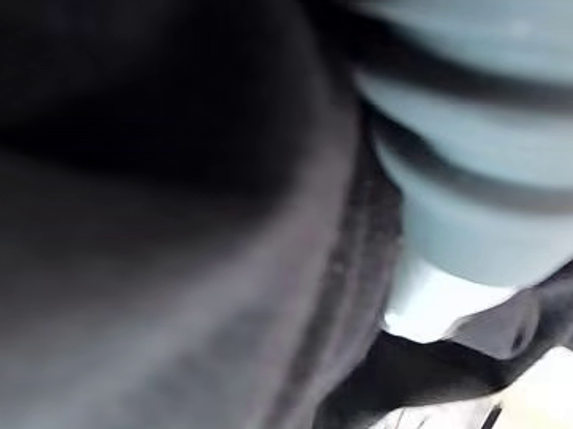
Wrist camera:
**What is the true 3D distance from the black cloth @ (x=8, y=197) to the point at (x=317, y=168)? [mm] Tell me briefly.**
The distance of the black cloth @ (x=8, y=197) from the point at (x=317, y=168) is about 40mm.

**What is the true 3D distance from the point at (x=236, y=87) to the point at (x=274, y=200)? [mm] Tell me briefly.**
The distance of the point at (x=236, y=87) from the point at (x=274, y=200) is about 16mm.

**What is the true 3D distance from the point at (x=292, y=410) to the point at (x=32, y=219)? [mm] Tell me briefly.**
The distance of the point at (x=292, y=410) from the point at (x=32, y=219) is about 60mm.

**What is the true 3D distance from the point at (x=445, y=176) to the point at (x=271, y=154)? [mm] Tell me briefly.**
The distance of the point at (x=445, y=176) from the point at (x=271, y=154) is about 35mm.

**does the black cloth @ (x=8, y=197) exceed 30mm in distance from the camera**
Yes

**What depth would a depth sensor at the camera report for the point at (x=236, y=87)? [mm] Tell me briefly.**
The point at (x=236, y=87) has a depth from the camera of 63mm.

